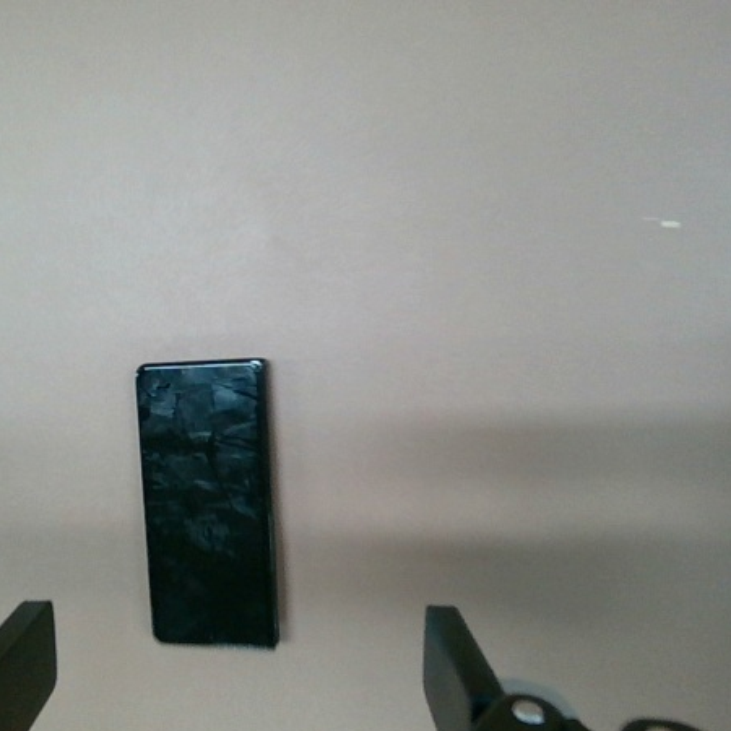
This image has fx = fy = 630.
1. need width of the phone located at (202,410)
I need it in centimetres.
The phone located at (202,410): about 7.1 centimetres.
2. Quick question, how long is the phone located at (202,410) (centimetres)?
It's about 15.8 centimetres long.
